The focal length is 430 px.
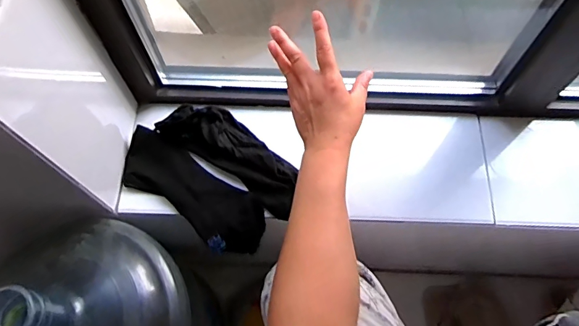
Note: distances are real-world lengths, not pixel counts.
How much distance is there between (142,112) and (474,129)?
498 millimetres

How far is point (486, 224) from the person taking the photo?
23.11 inches

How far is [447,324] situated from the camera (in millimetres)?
786

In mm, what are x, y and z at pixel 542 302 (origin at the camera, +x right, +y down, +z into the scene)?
(485, 268, 828)

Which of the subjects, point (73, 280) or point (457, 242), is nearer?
point (73, 280)

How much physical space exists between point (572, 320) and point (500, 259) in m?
0.586

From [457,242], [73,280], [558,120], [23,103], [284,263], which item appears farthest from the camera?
[457,242]

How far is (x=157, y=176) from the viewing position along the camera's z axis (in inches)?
23.67

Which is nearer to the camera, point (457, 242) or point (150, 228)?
point (150, 228)

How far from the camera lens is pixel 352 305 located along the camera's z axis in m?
0.422

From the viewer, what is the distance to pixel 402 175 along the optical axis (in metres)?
0.628

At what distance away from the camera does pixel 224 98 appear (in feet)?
2.157

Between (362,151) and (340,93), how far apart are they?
16.5 cm

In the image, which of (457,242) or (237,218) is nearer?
(237,218)

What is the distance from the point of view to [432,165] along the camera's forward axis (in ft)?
2.073

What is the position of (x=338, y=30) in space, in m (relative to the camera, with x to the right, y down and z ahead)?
(0.094, -0.255, 0.830)

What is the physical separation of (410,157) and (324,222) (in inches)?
9.85

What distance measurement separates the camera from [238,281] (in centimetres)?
101.9

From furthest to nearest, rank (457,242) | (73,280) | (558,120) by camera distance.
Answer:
1. (457,242)
2. (558,120)
3. (73,280)

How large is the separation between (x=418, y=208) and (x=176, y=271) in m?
0.341

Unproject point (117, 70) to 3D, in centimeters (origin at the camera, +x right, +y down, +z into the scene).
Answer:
(-23.3, -12.5, 58.4)

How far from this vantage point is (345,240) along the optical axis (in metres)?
0.445

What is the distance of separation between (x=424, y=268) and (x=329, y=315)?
0.557 m
